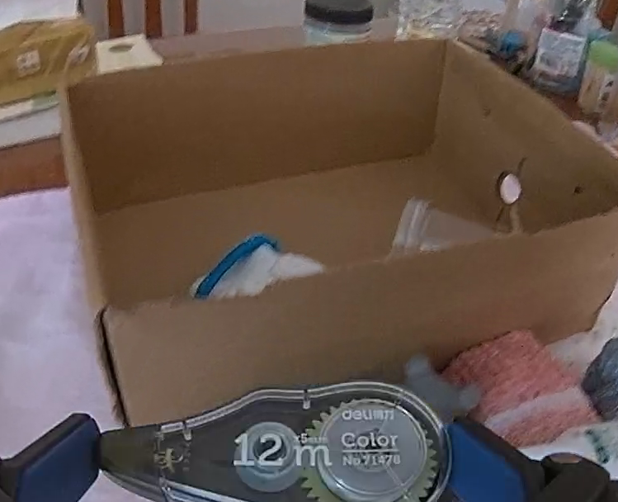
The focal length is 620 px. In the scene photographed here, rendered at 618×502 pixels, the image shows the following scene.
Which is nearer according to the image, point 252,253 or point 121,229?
point 252,253

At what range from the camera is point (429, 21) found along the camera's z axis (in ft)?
1.926

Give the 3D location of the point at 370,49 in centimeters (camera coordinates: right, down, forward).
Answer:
(4.4, -14.4, 42.1)

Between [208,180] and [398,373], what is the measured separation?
0.216m

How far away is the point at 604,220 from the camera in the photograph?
279 millimetres

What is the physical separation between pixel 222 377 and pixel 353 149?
0.895 ft

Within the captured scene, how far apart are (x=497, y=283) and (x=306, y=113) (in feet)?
0.706

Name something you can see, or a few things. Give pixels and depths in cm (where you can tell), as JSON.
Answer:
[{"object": "open cardboard box", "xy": [363, 334], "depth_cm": 25.7}, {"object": "clear correction tape dispenser", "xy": [289, 458]}]

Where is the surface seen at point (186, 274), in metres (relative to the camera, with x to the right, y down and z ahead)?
(-0.076, 0.014, 0.376)

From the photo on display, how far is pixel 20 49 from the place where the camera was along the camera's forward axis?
48.2 centimetres

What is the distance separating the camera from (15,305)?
0.341 metres

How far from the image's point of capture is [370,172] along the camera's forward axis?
480mm

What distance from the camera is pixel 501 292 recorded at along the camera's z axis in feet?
0.918

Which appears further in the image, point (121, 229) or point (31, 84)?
point (31, 84)

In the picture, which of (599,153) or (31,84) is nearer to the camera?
(599,153)

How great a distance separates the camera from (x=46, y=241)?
1.270ft

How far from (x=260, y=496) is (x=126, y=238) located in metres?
0.305

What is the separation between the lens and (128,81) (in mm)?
366
